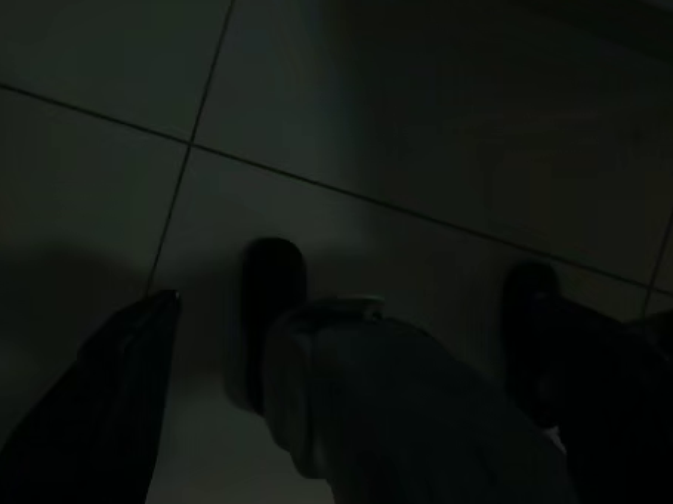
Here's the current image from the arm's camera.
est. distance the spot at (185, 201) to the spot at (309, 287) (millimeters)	151
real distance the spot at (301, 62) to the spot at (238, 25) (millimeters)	70
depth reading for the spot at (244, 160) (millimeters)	587
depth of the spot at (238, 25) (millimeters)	575
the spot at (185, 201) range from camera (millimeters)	580
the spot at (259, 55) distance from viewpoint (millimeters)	581
